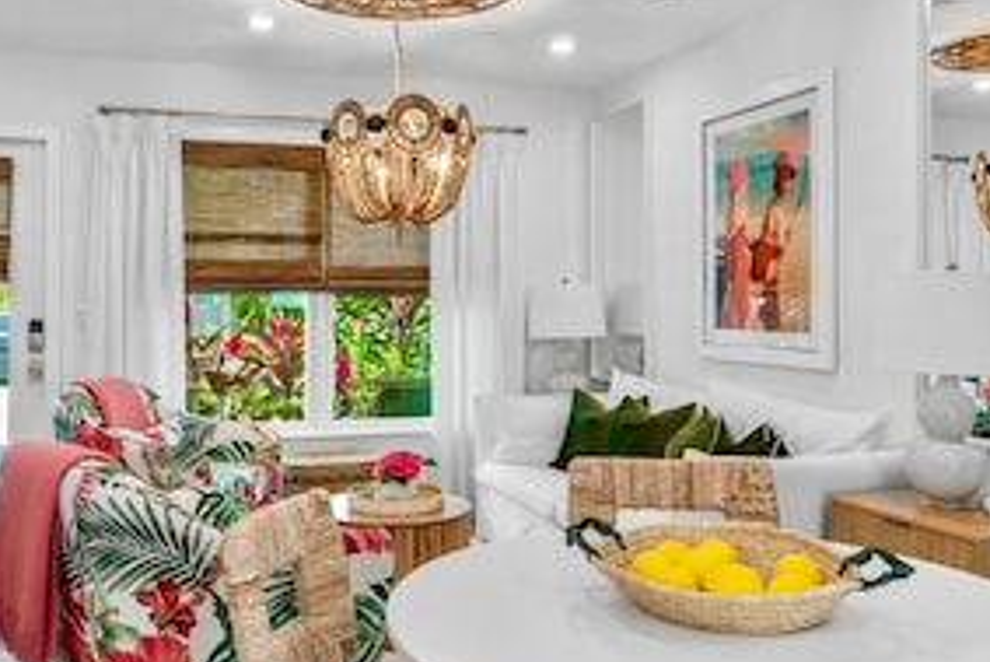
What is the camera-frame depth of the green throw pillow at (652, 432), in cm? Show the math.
Edges: (617, 429), (692, 429)
True size across the line of sight ≈ 31.8 cm
Apparent size = 692 - 617 = 75 px
Focal length ≈ 1090 px
Distance from the camera = focal length * true size / apparent size = 1090 * 31.8 / 75 = 462.2 cm
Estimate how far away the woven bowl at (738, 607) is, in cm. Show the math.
Edges: (604, 578), (850, 578)
True size across the line of sight ≈ 36.3 cm
Apparent size = 850 - 604 = 246 px
Distance from the camera = focal length * true size / apparent size = 1090 * 36.3 / 246 = 160.8 cm
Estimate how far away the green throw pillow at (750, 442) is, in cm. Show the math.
Edges: (714, 442), (787, 446)
True size across the line of sight ≈ 27.9 cm
Apparent size = sqrt((787 - 714)^2 + (446 - 442)^2) = 73 px
Distance from the camera = focal length * true size / apparent size = 1090 * 27.9 / 73 = 416.6 cm
